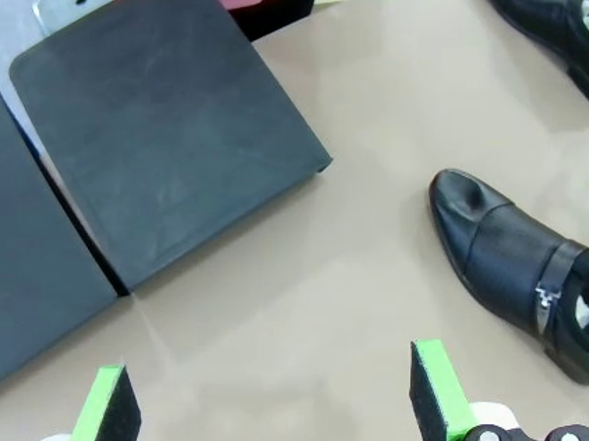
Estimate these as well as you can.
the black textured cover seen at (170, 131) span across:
21.1 centimeters.
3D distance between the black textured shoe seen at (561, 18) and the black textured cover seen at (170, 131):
47.6 centimeters.
